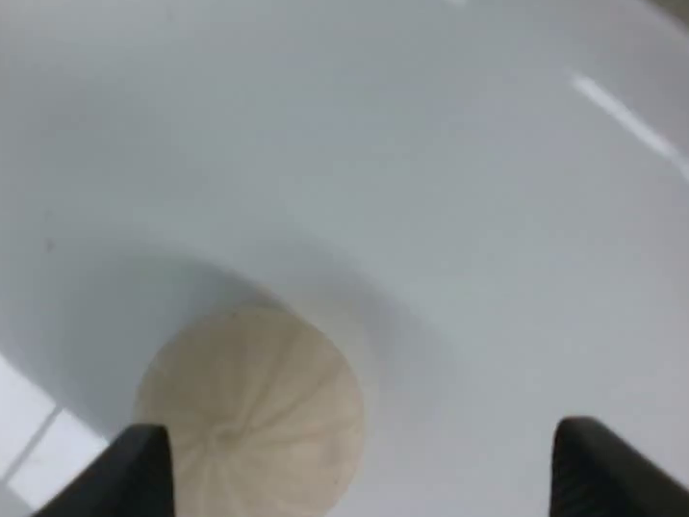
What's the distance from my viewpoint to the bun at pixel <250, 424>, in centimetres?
The estimated depth of the bun at pixel <250, 424> from the camera is 18.1cm.
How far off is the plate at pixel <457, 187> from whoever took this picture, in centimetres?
The scene depth at the plate at pixel <457, 187> is 20.1cm.
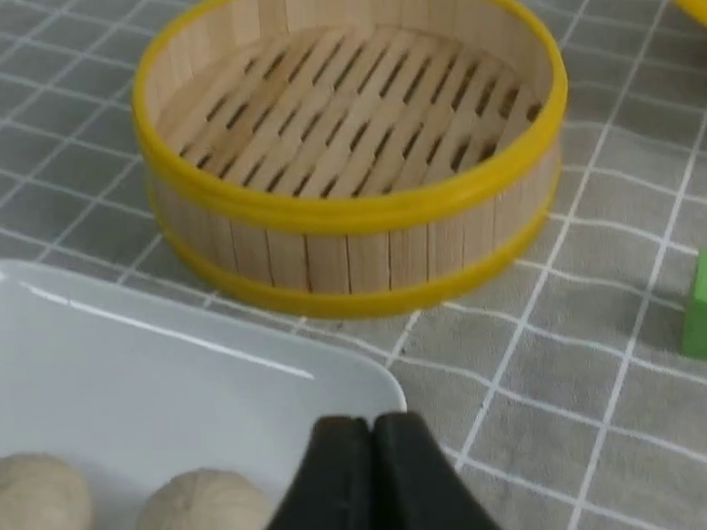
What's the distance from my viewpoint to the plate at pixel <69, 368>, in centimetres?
The estimated depth of the plate at pixel <69, 368> from the camera is 44.0cm.
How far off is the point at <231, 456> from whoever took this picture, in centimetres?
The scene depth at the point at <231, 456> is 40.5cm.
